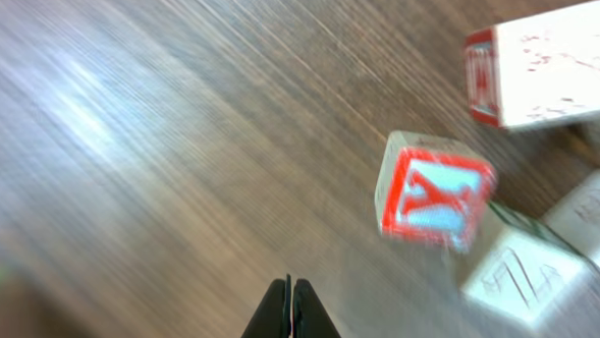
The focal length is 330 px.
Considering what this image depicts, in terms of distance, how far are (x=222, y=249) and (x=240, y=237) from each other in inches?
0.50

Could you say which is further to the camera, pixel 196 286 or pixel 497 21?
pixel 196 286

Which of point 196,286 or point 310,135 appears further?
point 196,286

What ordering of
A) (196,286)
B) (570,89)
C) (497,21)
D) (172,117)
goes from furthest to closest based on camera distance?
(196,286) → (172,117) → (497,21) → (570,89)

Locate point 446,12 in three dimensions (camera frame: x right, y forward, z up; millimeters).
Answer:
(51, 117, 55)

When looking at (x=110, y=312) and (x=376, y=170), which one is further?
(x=110, y=312)

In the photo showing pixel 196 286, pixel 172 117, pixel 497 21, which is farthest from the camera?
pixel 196 286

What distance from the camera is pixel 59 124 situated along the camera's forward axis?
6.13 inches

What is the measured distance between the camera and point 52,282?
0.620 feet

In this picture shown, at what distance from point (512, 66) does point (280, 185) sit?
94 millimetres

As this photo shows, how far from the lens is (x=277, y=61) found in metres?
0.13

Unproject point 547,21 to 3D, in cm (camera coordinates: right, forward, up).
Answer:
(6.5, 8.8, 3.9)

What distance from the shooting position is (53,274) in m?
0.19

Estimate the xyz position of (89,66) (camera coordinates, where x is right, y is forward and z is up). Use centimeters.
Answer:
(-9.4, 14.4, 4.6)

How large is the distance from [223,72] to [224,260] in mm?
90

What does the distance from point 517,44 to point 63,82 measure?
0.583 ft

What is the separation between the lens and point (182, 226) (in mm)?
162

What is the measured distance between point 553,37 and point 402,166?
0.05m

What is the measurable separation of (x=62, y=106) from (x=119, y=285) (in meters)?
0.10

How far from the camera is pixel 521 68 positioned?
0.09 meters

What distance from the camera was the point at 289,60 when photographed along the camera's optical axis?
5.13 inches

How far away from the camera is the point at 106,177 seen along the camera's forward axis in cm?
16.1

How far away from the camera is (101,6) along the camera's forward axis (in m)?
0.14
